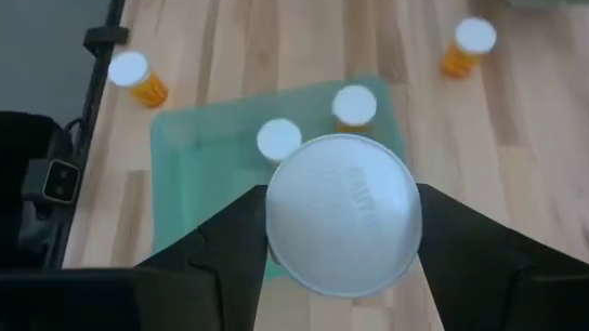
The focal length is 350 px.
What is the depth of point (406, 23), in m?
0.483
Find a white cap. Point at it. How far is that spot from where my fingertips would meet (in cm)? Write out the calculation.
Where the fingertips would meet: at (342, 198), depth ≈ 10.9 cm
White cap: at (343, 207), depth ≈ 9.2 cm
Forward = object depth - fingertip depth = 9.2 - 10.9 = -1.7 cm
Right of the fingertips ≈ -0.1 cm
Down from the fingertips ≈ 0.0 cm
Distance = √(forward² + right² + down²) = √((-1.7)² + (-0.1)² + 0.0²) = 1.7 cm
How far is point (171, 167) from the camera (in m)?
0.394
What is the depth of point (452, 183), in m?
0.401
